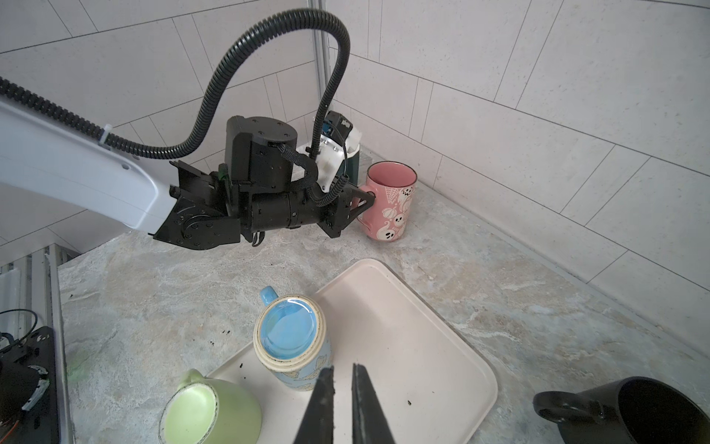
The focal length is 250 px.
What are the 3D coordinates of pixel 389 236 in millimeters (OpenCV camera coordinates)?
(90, -3, 479)

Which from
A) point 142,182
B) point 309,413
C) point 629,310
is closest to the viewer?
point 309,413

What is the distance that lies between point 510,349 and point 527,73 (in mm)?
387

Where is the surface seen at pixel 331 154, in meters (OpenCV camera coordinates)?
(-0.014, -0.099, 0.313)

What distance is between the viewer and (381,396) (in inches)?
13.27

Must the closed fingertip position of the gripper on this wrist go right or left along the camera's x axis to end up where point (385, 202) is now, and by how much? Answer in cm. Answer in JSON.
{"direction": "right", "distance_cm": 7.4}

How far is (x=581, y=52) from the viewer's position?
32.1cm

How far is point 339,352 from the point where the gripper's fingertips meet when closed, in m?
0.299

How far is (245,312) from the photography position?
1.388 ft

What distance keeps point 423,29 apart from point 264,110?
42.1 cm

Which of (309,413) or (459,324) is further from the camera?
(459,324)

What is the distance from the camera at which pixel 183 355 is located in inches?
15.18

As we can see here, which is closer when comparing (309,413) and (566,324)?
(309,413)

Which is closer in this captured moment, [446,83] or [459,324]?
[459,324]

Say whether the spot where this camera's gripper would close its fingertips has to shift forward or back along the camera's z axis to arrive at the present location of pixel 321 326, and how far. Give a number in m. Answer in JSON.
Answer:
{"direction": "forward", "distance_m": 0.189}

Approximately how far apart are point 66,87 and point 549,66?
77.8 cm

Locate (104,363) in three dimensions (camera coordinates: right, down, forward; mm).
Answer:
(-368, 179, 383)

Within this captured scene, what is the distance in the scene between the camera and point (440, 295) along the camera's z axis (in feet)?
1.390

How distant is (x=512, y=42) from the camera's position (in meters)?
0.368

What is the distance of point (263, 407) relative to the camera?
33.6 cm

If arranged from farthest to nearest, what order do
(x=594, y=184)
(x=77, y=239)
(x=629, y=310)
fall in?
1. (x=77, y=239)
2. (x=629, y=310)
3. (x=594, y=184)

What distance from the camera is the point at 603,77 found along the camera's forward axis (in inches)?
12.48

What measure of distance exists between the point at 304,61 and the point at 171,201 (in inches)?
24.06

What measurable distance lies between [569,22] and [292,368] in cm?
51.7

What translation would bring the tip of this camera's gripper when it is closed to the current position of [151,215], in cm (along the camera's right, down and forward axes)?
(-17.1, -7.1, 13.0)

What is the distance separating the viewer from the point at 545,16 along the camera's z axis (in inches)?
13.02

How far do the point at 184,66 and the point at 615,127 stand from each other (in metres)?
0.746
